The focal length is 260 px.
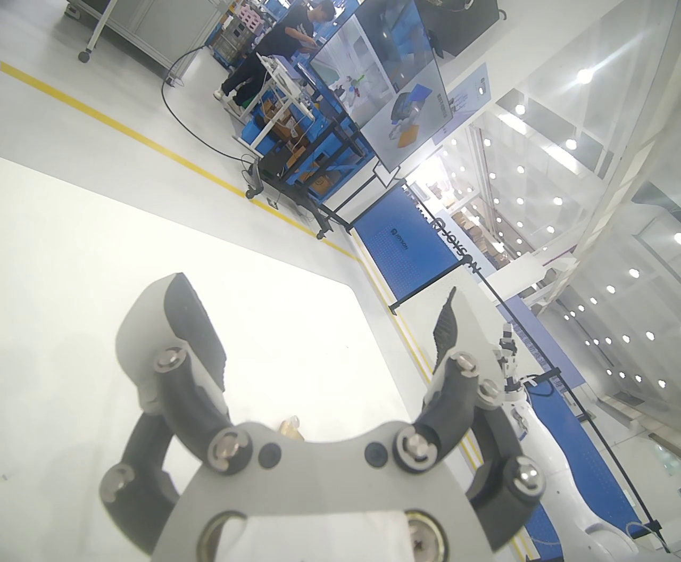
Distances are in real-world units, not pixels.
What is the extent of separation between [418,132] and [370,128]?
1.979 ft

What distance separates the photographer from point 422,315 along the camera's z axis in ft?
10.743

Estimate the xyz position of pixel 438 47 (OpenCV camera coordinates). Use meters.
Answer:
(1.308, -2.814, 2.885)

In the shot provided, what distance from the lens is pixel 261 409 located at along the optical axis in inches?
14.33

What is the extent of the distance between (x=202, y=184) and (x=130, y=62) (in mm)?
1538

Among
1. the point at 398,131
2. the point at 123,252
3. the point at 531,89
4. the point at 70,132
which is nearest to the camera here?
the point at 123,252

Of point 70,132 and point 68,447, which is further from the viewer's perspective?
point 70,132

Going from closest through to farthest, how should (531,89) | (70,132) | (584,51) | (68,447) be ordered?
(68,447) → (70,132) → (584,51) → (531,89)

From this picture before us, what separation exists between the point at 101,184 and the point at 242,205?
1030 mm

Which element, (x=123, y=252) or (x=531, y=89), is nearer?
(x=123, y=252)

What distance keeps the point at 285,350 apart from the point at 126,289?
26.8 centimetres

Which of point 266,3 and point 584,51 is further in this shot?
point 266,3

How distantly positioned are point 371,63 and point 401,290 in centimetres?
250.8

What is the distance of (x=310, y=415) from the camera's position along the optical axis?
1.416ft

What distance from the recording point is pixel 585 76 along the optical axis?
3071 millimetres

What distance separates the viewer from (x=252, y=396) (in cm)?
36.6

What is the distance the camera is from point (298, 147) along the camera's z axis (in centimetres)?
308.3

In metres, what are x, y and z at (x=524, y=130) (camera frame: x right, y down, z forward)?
(3.531, -2.724, 4.372)

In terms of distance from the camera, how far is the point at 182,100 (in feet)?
7.888

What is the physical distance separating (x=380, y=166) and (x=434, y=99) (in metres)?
0.829

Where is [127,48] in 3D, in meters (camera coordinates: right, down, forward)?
(-1.924, -2.198, 2.163)

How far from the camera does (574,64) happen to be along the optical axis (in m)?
3.050

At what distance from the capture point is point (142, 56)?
91.65 inches
